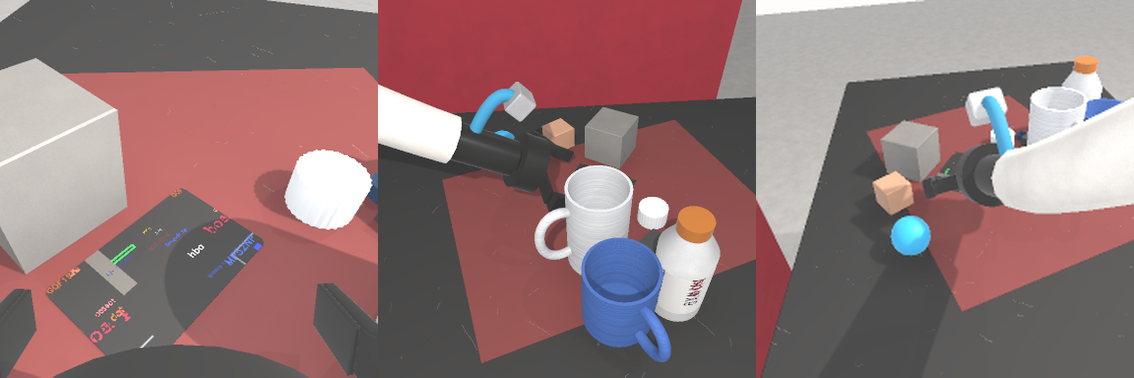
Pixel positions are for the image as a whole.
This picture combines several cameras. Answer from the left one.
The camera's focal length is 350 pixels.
1. Which lies at the greater depth: the cube at <27, 156> or the card at <155, 274>?
the card
2. What is the depth value of the spot at pixel <52, 222>?
14.4 centimetres
3. Out of the spot at pixel <341, 73> and the cap at <327, 189>, which one is the farther away?
the spot at pixel <341, 73>
4. Check if the spot at pixel <281, 21> is closer to camera than the spot at pixel <153, 202>. (Y/N)
N
5. What depth would a depth sensor at the camera report for the spot at pixel <175, 308>?
14.0 centimetres
6. Please report the distance between the lens and the spot at pixel <166, 224>.
17.1 centimetres
7. What distance separates the spot at pixel <182, 128> from the camera?
23.0 centimetres
